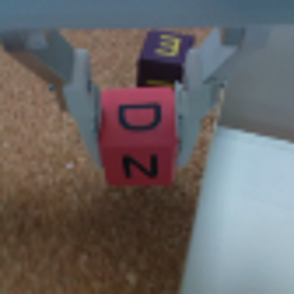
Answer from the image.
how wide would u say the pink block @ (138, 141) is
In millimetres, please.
32
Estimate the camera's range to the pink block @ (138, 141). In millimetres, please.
170
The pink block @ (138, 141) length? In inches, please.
2
